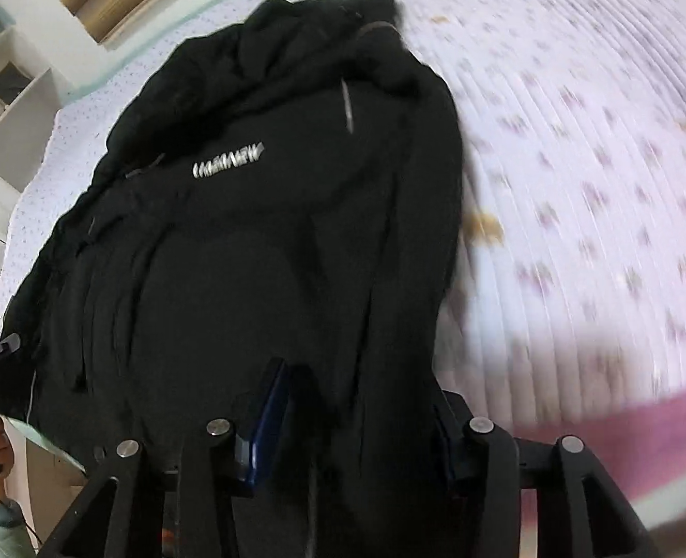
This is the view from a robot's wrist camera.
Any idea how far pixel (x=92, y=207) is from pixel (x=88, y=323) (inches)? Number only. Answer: 7
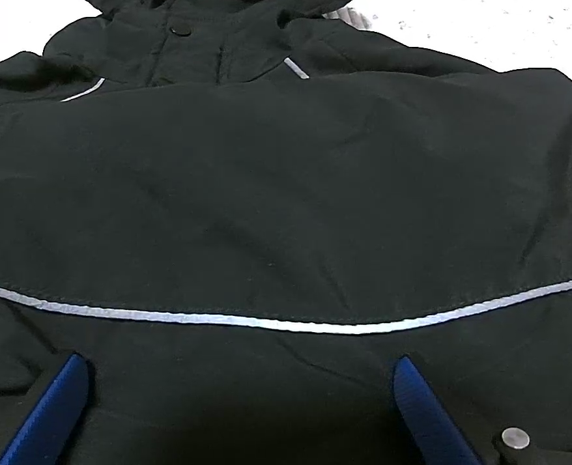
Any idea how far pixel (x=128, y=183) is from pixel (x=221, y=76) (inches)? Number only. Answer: 4
